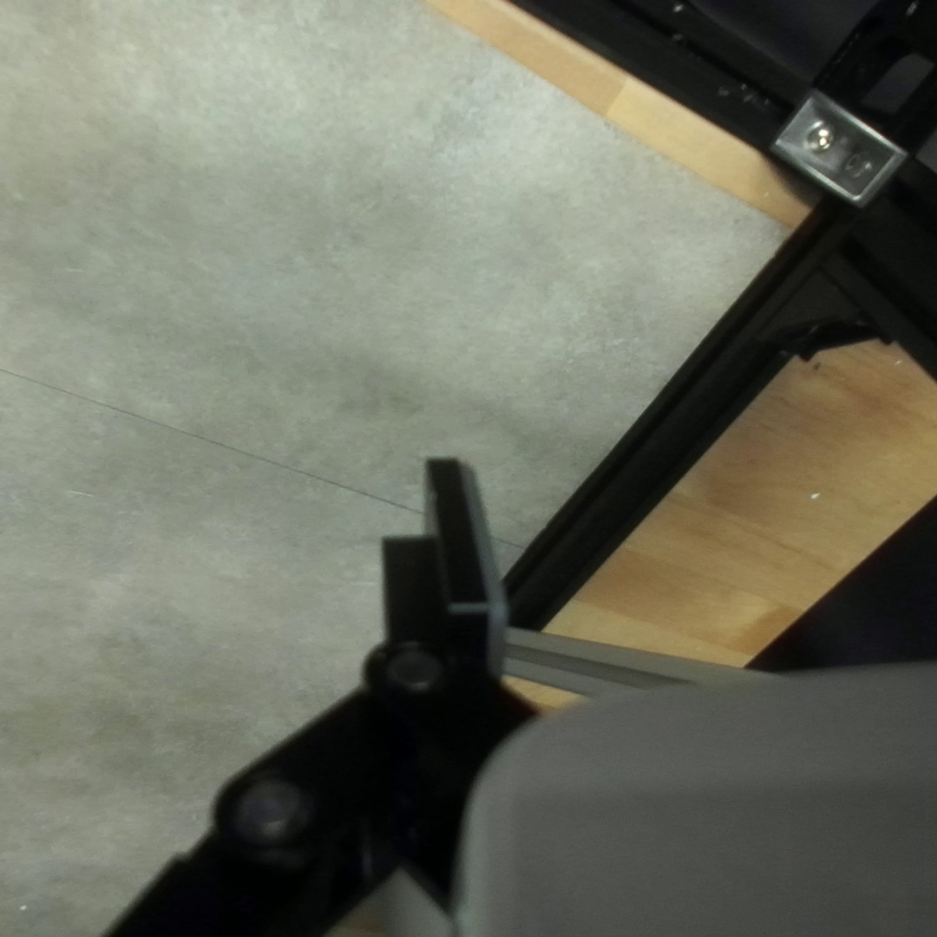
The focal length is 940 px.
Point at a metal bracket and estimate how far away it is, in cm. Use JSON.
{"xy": [830, 144], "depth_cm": 29.2}
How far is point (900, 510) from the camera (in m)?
0.413
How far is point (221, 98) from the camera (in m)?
0.273
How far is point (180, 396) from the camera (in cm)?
33.8
